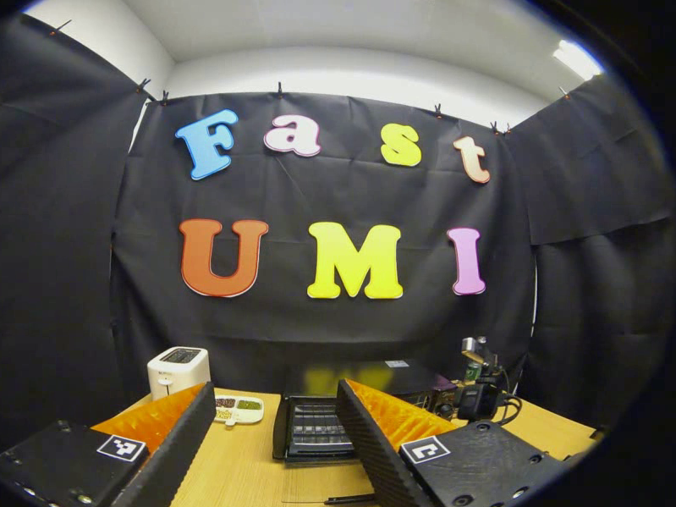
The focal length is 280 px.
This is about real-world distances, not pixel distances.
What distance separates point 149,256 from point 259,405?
642 mm

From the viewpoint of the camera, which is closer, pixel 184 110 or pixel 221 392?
pixel 221 392

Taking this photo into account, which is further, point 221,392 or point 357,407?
point 221,392

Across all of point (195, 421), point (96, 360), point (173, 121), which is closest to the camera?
point (195, 421)

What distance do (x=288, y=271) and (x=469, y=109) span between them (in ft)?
4.717

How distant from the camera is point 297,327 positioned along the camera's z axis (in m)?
0.805

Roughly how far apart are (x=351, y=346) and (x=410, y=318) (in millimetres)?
228

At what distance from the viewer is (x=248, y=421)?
0.472 m

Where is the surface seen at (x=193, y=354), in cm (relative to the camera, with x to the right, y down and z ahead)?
(-35.1, 28.7, 55.8)

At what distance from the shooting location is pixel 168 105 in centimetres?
87.0

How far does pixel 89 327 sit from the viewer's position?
52.8 cm

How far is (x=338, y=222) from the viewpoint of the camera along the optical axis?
92.0 cm

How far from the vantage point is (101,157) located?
59.7 centimetres

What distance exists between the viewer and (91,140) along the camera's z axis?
0.541 m

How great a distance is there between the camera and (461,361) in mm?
878

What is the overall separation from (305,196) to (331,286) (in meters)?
0.358

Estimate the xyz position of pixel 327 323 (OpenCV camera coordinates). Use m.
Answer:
(-0.027, 0.250, 0.826)

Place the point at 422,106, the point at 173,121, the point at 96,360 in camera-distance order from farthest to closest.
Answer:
the point at 422,106 > the point at 173,121 > the point at 96,360

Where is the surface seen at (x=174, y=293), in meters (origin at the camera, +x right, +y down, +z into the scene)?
(-0.524, 0.144, 0.751)

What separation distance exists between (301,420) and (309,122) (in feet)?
3.733

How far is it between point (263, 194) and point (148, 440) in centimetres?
90.8

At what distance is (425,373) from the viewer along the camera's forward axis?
0.481m

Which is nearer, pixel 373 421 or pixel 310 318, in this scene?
pixel 373 421
